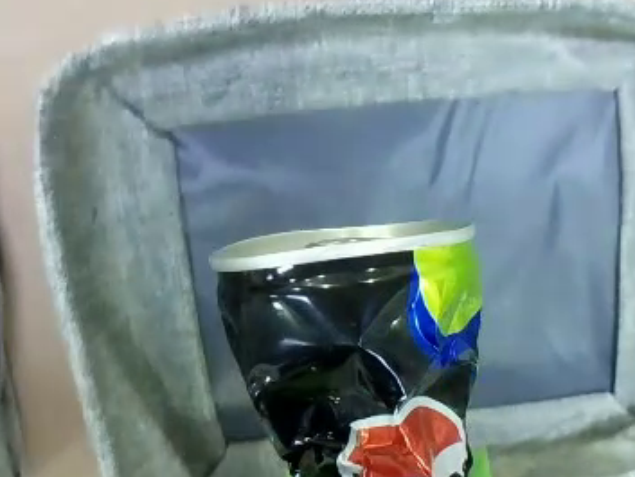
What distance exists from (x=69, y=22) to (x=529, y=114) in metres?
0.220

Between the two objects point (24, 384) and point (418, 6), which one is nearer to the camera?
point (418, 6)

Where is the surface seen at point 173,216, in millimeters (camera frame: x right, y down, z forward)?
(-65, -10, 290)

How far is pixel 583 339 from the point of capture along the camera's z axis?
0.315 meters

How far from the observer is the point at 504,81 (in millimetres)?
288

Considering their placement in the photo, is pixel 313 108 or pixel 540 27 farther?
pixel 313 108

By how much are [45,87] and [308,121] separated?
12.5 centimetres

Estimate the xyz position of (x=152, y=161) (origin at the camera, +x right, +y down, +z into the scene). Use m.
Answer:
(-0.073, -0.035, 0.282)

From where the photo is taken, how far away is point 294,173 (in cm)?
29.5

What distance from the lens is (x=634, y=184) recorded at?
0.982ft

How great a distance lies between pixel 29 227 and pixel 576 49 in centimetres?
27.2

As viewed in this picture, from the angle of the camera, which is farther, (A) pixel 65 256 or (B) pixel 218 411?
(B) pixel 218 411

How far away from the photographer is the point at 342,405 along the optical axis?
12.1 cm

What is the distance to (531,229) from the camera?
0.304 metres

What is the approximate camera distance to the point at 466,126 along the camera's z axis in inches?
11.60

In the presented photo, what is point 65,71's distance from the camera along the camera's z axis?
19.8 centimetres

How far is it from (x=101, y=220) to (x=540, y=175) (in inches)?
7.94

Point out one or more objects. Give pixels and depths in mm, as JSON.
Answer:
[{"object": "can", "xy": [366, 400], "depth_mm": 120}]
